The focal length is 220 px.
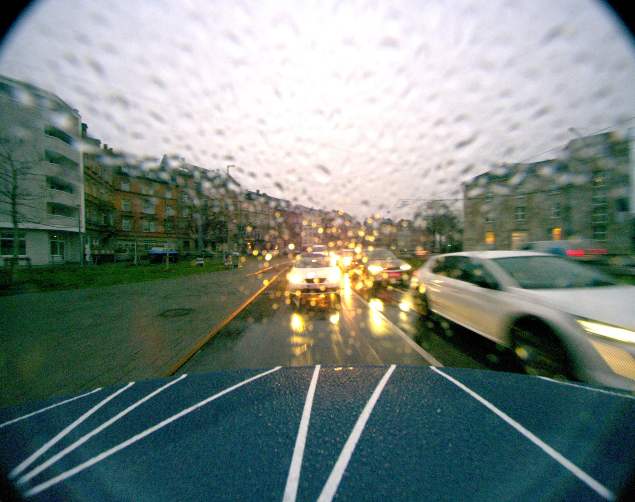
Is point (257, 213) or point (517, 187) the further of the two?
point (257, 213)

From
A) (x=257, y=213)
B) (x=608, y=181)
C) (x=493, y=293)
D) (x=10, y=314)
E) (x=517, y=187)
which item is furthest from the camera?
(x=257, y=213)

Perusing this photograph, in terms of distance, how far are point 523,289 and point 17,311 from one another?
11.4m

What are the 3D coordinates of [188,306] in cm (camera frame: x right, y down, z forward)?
(-378, 154, 649)

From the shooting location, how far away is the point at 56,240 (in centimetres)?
2582

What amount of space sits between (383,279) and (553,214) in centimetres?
3960

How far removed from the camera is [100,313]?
570 centimetres

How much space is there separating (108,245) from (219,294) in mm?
42201

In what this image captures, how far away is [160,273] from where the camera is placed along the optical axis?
1448cm

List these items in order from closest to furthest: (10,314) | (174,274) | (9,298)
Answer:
(10,314) → (9,298) → (174,274)

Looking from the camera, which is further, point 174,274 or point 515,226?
point 515,226

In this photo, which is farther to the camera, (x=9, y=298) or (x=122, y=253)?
(x=122, y=253)

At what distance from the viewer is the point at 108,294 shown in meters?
7.74

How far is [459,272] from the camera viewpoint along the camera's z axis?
3935mm

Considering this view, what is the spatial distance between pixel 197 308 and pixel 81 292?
18.4ft

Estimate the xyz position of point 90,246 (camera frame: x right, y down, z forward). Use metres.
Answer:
(-31.37, -0.89, 30.66)

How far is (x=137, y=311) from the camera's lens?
5.96 meters

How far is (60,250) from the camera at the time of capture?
2631 cm

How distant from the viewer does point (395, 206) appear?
2397cm

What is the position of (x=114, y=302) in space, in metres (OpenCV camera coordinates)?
(-6.24, 1.49, 6.81)

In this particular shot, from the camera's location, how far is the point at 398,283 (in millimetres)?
9054

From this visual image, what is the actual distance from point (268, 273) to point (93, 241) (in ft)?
103

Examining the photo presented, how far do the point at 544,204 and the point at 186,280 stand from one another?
46033 mm
